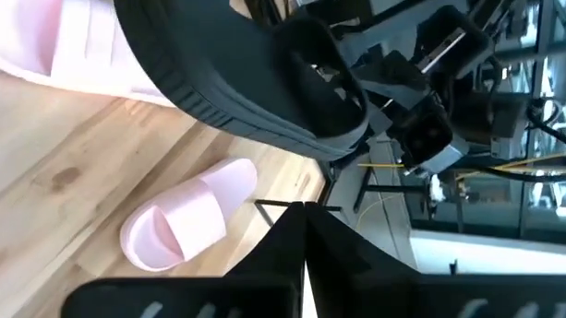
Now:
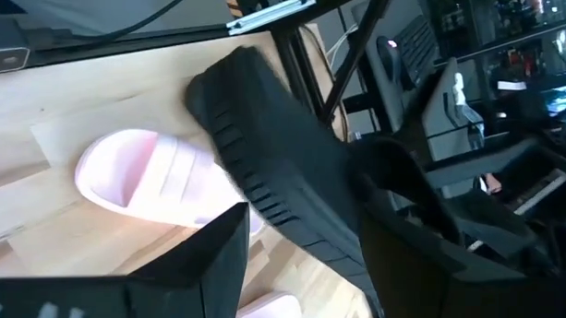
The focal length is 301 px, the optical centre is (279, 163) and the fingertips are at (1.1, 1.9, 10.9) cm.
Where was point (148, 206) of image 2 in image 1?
[75, 75]
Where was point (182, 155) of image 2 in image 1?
[99, 15]
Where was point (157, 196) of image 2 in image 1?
[82, 63]
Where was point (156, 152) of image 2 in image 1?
[66, 12]
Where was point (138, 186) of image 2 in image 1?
[56, 52]
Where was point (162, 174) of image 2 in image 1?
[82, 38]
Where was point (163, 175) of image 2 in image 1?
[83, 39]
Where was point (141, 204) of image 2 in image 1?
[66, 72]
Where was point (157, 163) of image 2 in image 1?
[71, 25]
